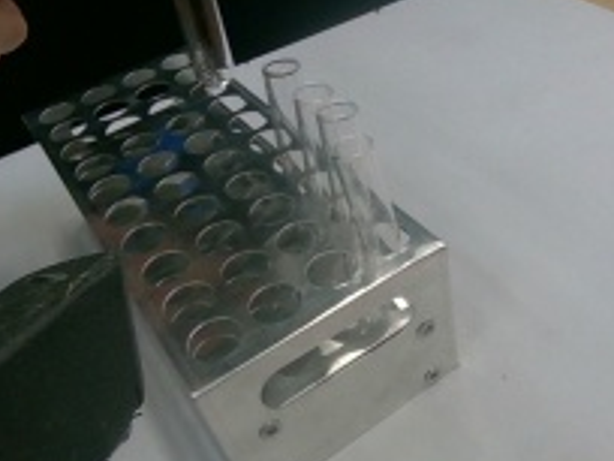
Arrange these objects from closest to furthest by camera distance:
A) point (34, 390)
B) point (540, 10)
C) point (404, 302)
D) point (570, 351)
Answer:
point (34, 390) < point (404, 302) < point (570, 351) < point (540, 10)

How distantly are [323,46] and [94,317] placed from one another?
1.599ft

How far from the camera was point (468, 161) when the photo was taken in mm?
387

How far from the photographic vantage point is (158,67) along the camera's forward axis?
1.288 feet

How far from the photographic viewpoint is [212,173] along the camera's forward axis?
30.0 cm

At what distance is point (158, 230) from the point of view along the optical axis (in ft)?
0.913

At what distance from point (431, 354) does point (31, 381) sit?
0.691 feet

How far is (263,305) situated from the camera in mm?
232

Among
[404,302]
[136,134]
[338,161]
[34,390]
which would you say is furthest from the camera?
[136,134]

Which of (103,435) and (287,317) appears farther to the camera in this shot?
(287,317)

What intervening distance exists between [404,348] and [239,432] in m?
0.069

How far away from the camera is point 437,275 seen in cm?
24.0

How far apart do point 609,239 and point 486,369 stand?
10.2 centimetres

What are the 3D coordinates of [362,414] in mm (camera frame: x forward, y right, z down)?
(257, 23, 73)

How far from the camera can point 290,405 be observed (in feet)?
0.764

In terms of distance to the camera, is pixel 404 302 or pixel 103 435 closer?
pixel 103 435

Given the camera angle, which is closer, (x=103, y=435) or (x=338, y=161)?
(x=103, y=435)

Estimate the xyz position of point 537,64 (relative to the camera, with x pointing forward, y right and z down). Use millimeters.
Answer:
(452, 163, -118)

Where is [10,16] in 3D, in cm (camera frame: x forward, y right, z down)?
(28.9, -11.6, -8.4)

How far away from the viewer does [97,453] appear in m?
0.078

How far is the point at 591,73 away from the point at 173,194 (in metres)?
0.297

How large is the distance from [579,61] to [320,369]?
0.327 metres

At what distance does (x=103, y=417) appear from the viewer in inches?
3.14
